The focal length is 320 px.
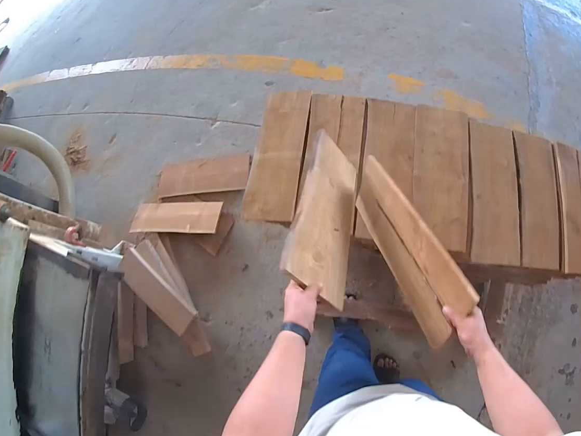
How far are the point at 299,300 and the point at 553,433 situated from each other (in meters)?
0.51

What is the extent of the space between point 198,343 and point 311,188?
3.516 feet

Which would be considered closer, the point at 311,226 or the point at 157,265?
the point at 311,226

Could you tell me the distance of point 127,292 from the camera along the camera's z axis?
142.3cm

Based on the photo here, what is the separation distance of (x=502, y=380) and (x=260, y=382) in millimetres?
416

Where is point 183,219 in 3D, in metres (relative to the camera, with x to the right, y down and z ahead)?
(-0.531, -0.005, 1.525)

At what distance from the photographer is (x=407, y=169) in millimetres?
995

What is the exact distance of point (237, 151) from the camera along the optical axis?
1.66 metres

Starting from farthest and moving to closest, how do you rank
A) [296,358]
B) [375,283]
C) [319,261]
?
[375,283], [319,261], [296,358]

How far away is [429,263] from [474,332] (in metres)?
0.18

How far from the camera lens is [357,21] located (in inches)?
71.25

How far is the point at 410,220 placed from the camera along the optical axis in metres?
0.70

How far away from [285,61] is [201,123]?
0.62 metres

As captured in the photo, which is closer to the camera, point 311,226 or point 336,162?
point 311,226

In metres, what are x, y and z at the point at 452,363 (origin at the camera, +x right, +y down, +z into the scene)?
(0.734, 0.670, 1.236)

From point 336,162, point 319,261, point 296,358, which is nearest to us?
point 296,358

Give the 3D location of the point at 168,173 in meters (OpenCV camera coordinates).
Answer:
(-0.683, -0.259, 1.693)

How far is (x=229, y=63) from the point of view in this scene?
6.220ft

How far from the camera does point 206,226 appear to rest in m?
1.51

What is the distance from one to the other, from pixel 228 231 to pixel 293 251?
0.96 metres

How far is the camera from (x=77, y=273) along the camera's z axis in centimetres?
73.7

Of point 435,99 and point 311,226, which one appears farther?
point 435,99

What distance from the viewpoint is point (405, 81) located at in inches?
64.80
